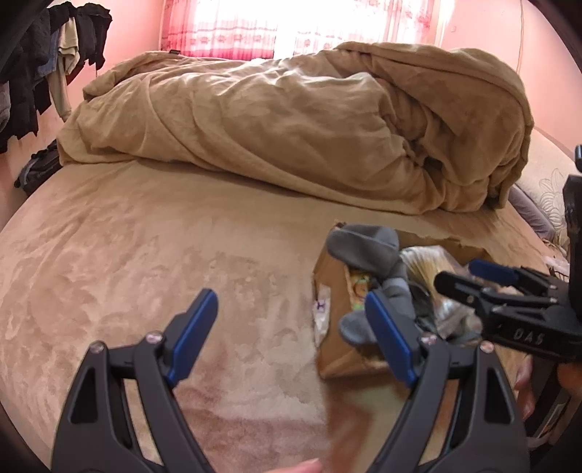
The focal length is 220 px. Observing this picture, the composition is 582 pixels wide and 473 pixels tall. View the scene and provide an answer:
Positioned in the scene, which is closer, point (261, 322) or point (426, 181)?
point (261, 322)

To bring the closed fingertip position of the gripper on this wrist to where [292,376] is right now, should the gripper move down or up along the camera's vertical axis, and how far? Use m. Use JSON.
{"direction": "down", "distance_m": 0.077}

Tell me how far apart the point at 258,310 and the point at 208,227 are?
128mm

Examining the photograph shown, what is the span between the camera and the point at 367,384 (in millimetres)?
153

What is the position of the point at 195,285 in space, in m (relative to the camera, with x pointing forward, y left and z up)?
(0.202, 0.092, -0.050)

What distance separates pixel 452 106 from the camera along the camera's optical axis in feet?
0.777

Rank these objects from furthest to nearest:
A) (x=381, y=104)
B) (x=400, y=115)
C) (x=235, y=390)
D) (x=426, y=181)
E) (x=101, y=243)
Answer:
(x=426, y=181)
(x=400, y=115)
(x=381, y=104)
(x=101, y=243)
(x=235, y=390)

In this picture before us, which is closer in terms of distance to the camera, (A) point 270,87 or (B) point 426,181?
(A) point 270,87

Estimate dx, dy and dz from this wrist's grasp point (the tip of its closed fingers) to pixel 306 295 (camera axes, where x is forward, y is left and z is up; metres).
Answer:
(0.084, -0.017, -0.025)

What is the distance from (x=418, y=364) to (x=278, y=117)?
0.337 metres

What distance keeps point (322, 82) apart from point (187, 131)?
24.0 centimetres

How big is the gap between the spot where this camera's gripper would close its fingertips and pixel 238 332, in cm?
7.8

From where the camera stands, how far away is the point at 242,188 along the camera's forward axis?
341 mm

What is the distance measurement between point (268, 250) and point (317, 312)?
0.101m

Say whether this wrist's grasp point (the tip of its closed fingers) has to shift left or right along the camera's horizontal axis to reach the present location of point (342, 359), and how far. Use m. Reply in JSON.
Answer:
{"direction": "right", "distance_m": 0.035}

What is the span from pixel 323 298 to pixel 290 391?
8.2cm

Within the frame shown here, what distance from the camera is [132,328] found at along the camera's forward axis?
0.151 m

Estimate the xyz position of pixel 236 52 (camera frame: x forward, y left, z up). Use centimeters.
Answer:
(179.8, 59.0, 202.4)

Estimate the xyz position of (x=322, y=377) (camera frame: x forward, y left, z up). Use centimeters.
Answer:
(15.3, -2.6, -11.5)

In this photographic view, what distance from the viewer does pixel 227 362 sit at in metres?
0.152

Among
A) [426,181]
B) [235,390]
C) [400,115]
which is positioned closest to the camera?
[235,390]

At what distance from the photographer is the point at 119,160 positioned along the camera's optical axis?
1.191 ft

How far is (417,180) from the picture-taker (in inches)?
14.61

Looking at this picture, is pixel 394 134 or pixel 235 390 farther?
pixel 394 134

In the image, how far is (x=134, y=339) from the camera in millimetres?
145

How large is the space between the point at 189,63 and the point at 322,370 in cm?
77.9

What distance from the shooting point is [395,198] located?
1.223 feet
